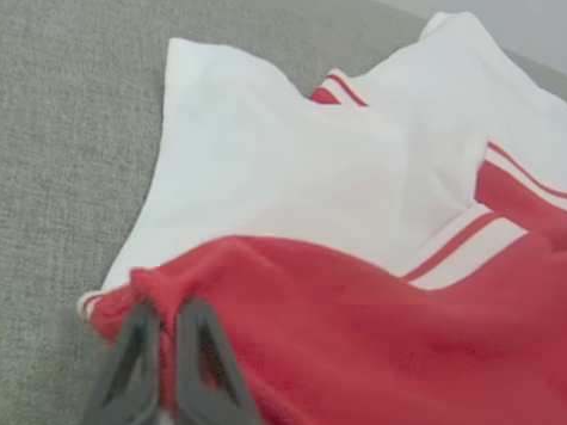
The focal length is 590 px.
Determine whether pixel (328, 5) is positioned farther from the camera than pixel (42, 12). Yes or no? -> yes
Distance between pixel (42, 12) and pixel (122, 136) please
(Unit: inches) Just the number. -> 2.7
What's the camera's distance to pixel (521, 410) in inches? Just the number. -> 6.5
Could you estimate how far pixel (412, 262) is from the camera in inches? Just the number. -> 7.7
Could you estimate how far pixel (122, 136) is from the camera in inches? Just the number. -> 7.4
